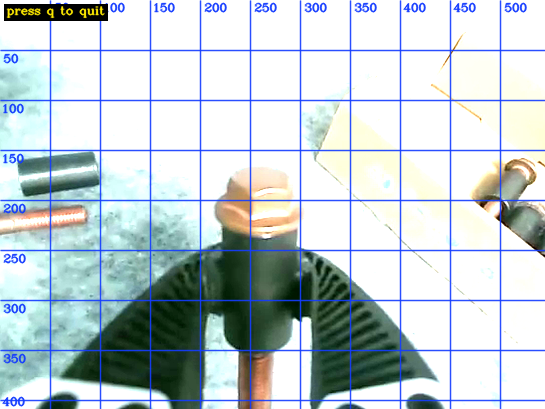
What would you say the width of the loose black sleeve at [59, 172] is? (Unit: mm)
roughly 17 mm

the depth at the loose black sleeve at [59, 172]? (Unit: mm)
Depth: 217 mm.

